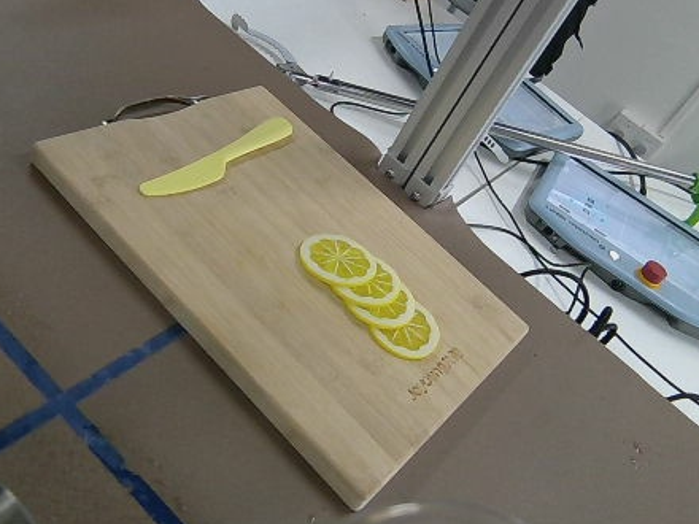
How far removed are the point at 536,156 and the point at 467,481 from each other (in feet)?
2.307

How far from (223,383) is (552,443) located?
250mm

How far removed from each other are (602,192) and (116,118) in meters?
0.707

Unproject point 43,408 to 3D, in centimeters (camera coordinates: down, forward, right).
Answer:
(7.9, 40.4, -16.5)

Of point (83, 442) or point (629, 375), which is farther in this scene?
point (629, 375)

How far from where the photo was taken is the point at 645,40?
90.90 inches

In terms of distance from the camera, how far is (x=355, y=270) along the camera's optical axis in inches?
21.30

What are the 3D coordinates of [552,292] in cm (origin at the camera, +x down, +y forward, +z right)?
(3.5, 84.8, 23.4)

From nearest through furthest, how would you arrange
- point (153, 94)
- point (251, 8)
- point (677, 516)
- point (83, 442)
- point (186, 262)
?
point (83, 442) < point (186, 262) < point (677, 516) < point (153, 94) < point (251, 8)

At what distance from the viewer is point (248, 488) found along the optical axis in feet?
1.389

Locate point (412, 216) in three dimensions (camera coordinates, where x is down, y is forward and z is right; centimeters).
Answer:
(-4.0, 65.1, 5.6)

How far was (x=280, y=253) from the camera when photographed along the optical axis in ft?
1.764

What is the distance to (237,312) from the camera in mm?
484

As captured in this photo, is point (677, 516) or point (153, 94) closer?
point (677, 516)

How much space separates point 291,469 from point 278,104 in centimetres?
35.1

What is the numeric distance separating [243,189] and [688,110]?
2.151 metres

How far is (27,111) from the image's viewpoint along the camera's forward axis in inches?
21.74

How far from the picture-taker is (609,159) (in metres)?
1.022

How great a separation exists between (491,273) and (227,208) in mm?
247

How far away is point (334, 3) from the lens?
1.161 m

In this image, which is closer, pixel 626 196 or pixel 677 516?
pixel 677 516

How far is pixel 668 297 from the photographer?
0.905m

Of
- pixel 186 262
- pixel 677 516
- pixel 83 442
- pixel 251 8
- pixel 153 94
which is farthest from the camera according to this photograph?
pixel 251 8
